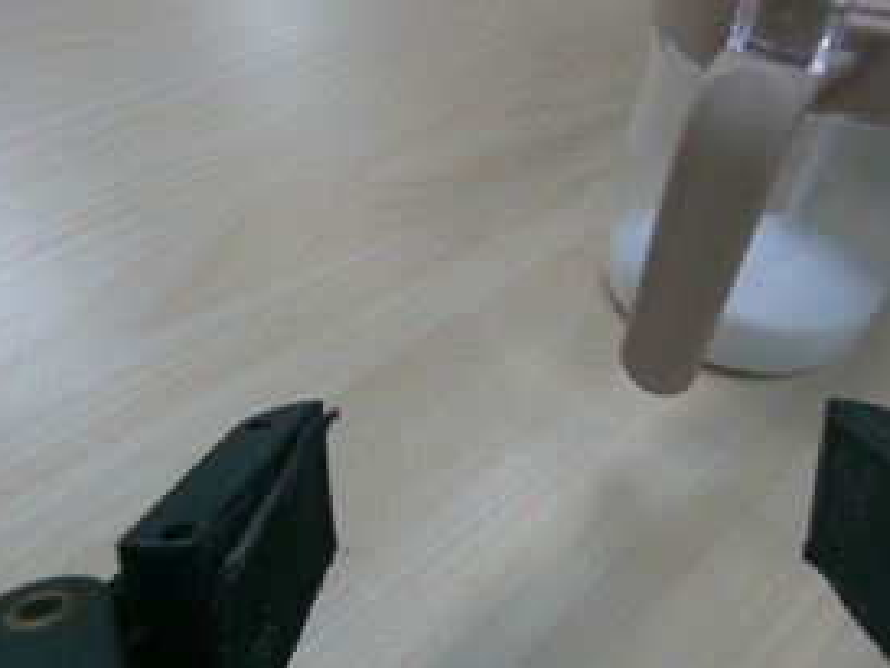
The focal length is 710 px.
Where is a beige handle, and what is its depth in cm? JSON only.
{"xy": [754, 92], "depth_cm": 11.4}
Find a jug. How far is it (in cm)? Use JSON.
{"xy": [728, 259], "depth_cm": 13.1}
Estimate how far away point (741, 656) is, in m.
0.143
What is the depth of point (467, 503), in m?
0.162
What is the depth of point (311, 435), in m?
0.092
